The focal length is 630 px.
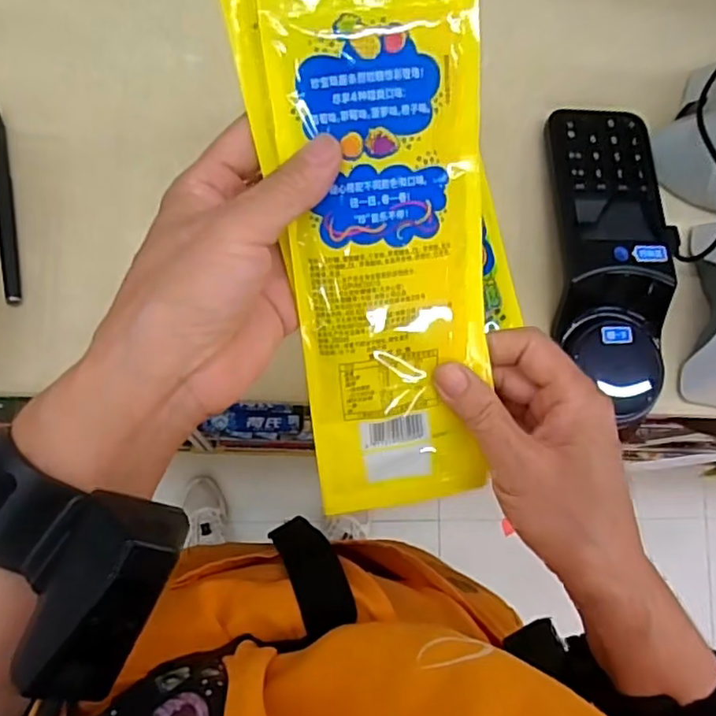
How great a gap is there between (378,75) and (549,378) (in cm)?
15.0

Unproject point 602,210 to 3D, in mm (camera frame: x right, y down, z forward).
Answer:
(201, -121, 529)

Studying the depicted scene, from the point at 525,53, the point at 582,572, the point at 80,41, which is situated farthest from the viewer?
the point at 525,53

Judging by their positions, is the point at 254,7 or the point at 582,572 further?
the point at 582,572

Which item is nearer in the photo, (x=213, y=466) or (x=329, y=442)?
(x=329, y=442)

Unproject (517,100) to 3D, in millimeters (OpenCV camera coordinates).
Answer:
(115, -186, 467)

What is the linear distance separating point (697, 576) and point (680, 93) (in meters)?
1.20

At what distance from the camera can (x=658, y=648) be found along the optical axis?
0.869 feet

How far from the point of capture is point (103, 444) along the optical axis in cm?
21.9

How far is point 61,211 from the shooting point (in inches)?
15.89

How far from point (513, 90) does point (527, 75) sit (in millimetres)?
19

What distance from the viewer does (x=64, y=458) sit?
8.42 inches

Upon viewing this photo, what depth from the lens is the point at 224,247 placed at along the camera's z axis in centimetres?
22.2

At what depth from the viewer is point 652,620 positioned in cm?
26.6

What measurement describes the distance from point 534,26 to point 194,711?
0.50 m

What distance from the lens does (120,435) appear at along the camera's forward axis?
0.22 meters

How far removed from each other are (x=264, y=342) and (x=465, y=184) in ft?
0.36

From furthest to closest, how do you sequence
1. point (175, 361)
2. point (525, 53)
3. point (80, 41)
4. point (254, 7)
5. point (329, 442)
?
point (525, 53) > point (80, 41) > point (329, 442) > point (254, 7) > point (175, 361)

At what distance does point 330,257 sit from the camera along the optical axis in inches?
10.72

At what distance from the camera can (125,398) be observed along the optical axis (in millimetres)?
216

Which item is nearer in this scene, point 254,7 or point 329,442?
point 254,7

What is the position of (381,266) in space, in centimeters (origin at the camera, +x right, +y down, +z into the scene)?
(1.0, -3.9, 27.5)
